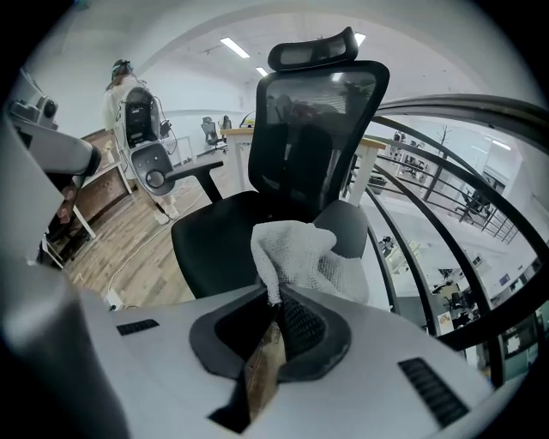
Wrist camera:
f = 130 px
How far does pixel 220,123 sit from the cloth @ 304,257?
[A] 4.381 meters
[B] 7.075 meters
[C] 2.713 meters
[A] 4.381 meters
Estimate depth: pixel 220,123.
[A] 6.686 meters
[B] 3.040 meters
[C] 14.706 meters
[B] 3.040 meters
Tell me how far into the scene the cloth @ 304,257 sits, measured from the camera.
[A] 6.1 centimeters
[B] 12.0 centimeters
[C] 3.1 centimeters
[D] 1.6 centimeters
[B] 12.0 centimeters
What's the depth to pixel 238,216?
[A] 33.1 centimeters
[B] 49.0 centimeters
[B] 49.0 centimeters
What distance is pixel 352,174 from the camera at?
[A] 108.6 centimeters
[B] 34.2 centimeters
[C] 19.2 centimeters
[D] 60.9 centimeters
[A] 108.6 centimeters
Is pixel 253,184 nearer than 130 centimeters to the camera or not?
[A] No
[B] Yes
[B] Yes
